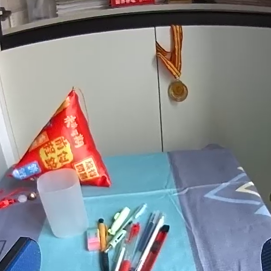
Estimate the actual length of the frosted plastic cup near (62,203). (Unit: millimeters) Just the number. 116
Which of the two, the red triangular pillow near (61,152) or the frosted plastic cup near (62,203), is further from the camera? red triangular pillow
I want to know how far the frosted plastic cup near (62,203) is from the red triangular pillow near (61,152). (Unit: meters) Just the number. 0.148
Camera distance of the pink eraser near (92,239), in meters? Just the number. 0.414
